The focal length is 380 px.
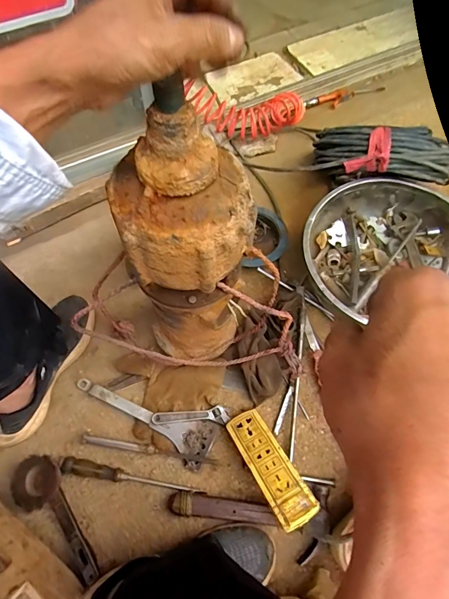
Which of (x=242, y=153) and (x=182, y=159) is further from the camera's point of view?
(x=242, y=153)

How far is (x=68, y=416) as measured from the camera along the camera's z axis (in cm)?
67.6

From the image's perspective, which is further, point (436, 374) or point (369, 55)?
point (369, 55)

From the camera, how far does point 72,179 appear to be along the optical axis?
0.965m

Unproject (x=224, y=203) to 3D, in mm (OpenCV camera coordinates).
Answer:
(0, -97, 380)

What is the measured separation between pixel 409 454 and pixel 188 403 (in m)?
0.590

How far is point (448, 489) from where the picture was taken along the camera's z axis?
0.345 feet

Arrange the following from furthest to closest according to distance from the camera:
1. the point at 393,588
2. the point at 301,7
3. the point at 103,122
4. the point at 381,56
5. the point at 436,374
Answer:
the point at 301,7 > the point at 381,56 > the point at 103,122 > the point at 436,374 > the point at 393,588

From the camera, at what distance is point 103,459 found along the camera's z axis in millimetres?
644

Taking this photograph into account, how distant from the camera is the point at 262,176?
90.6 cm

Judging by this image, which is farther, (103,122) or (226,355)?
(103,122)

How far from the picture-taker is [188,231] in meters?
0.371

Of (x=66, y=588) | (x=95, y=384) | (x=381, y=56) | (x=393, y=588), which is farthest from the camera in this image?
(x=381, y=56)

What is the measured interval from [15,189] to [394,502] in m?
0.311

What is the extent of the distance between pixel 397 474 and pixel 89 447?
644 mm

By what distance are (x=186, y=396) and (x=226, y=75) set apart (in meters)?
1.003

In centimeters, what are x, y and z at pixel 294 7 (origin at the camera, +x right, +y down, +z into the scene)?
(26.1, -109.3, 140.2)

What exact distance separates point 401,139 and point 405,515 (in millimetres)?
746

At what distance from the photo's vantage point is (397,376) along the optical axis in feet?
0.439

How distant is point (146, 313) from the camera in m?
0.776

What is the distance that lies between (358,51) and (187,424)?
1.314 meters

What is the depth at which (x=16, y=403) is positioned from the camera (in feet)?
1.956

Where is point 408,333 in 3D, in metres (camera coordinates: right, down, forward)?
(0.070, 0.013, 0.143)
